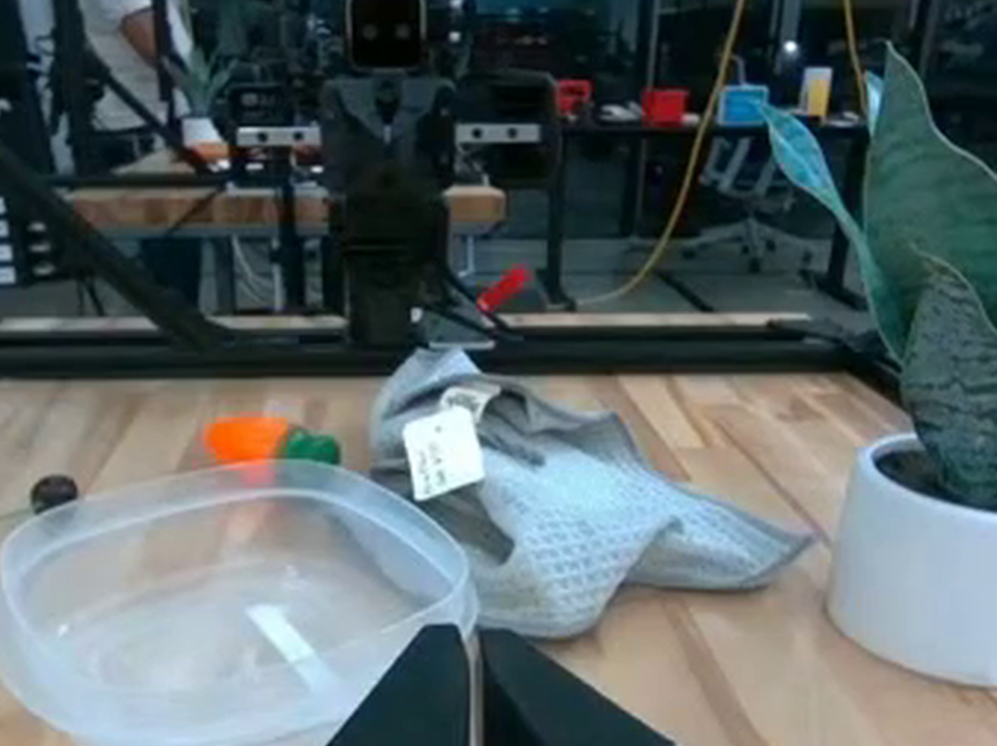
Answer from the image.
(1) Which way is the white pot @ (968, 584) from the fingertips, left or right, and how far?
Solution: 0.209 m right
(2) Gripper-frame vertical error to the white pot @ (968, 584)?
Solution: 0.104 m down
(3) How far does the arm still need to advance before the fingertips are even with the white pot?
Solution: 0.240 m
